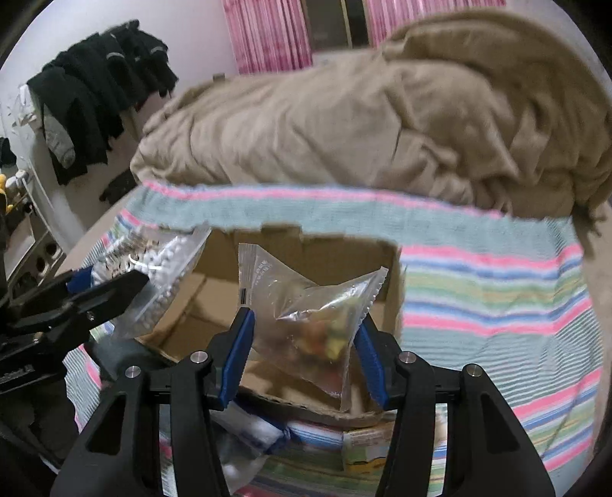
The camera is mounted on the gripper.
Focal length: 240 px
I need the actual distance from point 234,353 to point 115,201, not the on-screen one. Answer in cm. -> about 180.4 centimetres
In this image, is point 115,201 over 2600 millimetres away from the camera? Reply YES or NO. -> NO
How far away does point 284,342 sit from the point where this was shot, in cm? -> about 11.6 centimetres
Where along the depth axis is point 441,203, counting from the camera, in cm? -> about 27.7 centimetres
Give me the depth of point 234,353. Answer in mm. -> about 81 millimetres
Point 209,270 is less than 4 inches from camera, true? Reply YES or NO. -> NO
